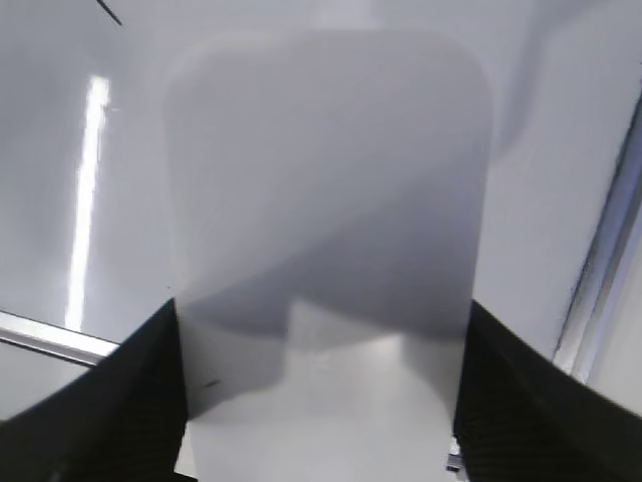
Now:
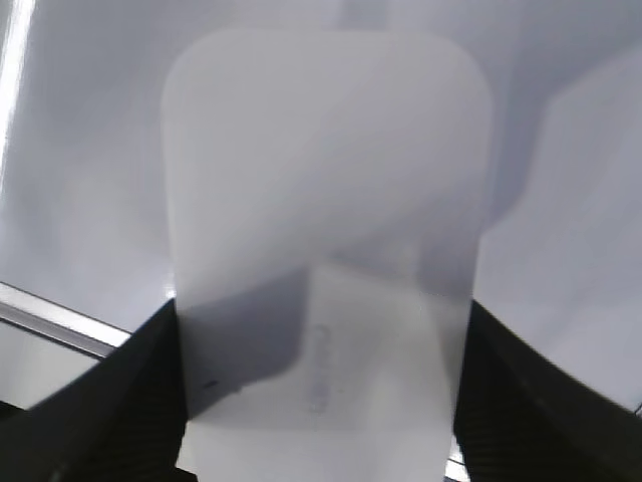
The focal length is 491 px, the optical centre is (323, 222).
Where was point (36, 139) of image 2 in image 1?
[34, 200]
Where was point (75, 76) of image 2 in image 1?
[54, 149]
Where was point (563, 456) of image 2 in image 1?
on the gripper
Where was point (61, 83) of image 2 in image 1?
[46, 156]
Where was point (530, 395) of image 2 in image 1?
on the gripper
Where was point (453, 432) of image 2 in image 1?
on the gripper
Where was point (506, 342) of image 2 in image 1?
on the gripper
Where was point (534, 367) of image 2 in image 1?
on the gripper
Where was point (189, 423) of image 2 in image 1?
on the gripper
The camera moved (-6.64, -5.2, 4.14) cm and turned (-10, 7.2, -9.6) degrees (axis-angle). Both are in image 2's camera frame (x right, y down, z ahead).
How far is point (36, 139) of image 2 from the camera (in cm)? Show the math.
Same point in image 1: (34, 200)
Lens distortion: small
Corrected for the turn = (34, 200) rotated by (10, -7.2, 9.6) degrees = (-52, 47)
Shift in y = 47 - 139 = -92 px
Pixels from centre = 47 - 222 = -175 px
Depth = (focal length × move down - pixels from centre × move ahead) / shift = (491 × (-5.2) - (-175) × 4.14) / (-92) = (-2553.2 - (-724.5)) / (-92) = -1828.7 / (-92) = 19.9 cm
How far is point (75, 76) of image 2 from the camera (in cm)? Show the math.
Same point in image 1: (54, 149)
Lens distortion: small
Corrected for the turn = (54, 149) rotated by (10, -7.2, 9.6) degrees = (-24, -9)
Shift in x = -24 - 75 = -99 px
Pixels from centre = -24 - 323 = -347 px
Depth = (focal length × move right - pixels from centre × move ahead) / shift = (491 × (-6.64) - (-347) × 4.14) / (-99) = (-3260.24 - (-1436.58)) / (-99) = -1823.66 / (-99) = 18.4 cm
